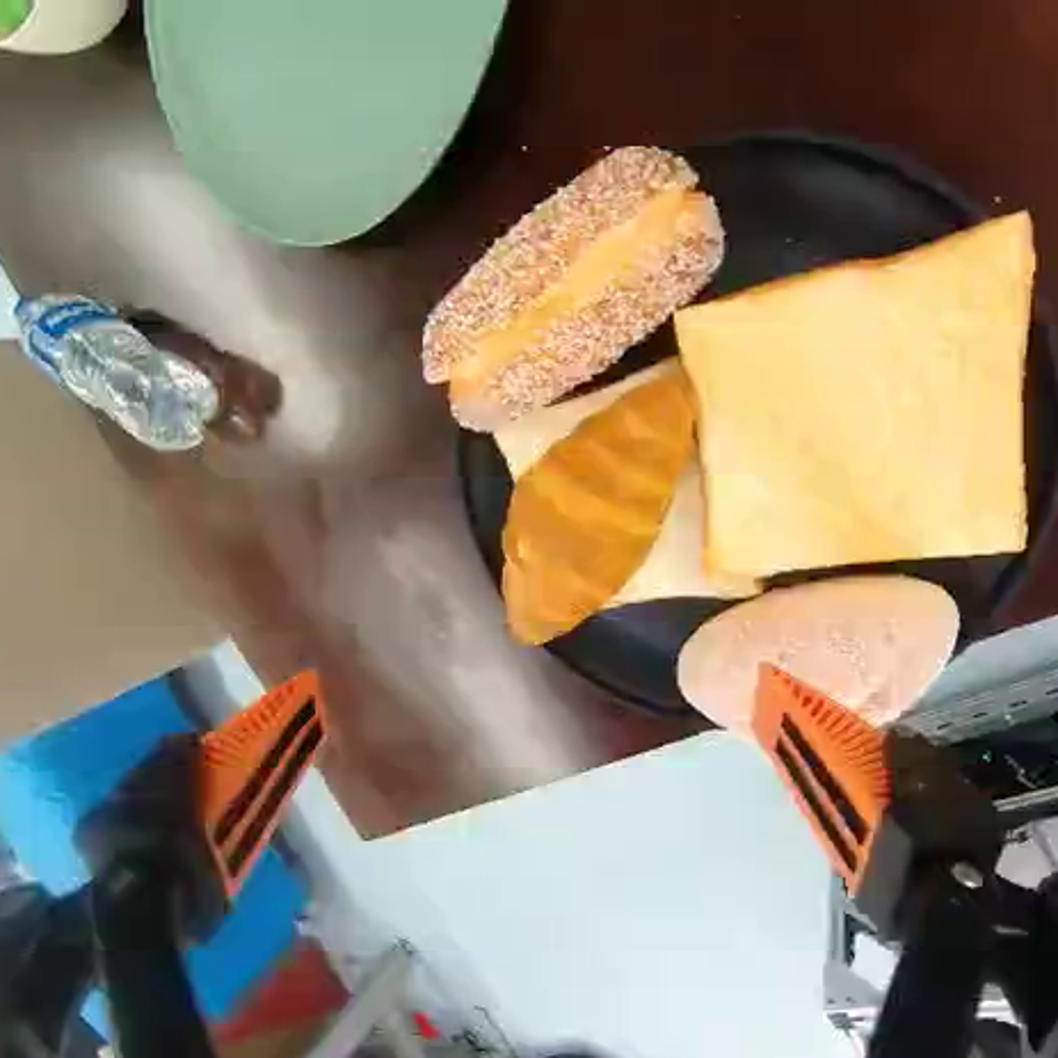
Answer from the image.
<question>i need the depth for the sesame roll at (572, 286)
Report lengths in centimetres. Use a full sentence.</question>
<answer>The sesame roll at (572, 286) sits 19.7 cm from the camera.</answer>
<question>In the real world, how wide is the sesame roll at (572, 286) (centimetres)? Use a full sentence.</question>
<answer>Measured across, the sesame roll at (572, 286) comes to 6.1 cm.</answer>
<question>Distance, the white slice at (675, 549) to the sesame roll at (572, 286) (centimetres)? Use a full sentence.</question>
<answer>The actual distance between the white slice at (675, 549) and the sesame roll at (572, 286) is close to 11.9 cm.</answer>
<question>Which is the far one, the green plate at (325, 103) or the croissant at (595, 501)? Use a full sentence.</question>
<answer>For the green plate at (325, 103) versus the croissant at (595, 501), the deeper object is the green plate.</answer>
